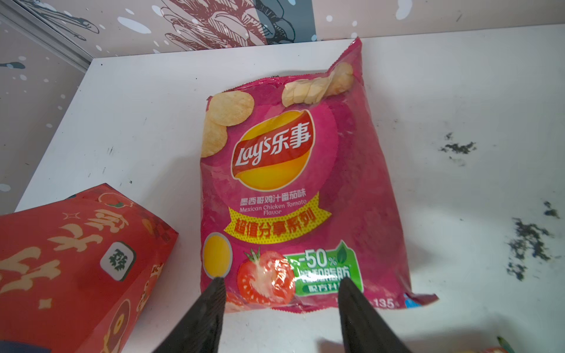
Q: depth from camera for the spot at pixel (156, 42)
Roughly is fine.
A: 42 cm
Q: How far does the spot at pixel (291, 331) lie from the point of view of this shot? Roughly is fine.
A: 20 cm
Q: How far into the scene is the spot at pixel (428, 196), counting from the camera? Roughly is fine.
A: 20 cm
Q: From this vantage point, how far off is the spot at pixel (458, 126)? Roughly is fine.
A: 21 cm
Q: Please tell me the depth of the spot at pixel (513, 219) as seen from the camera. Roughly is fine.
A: 17 cm
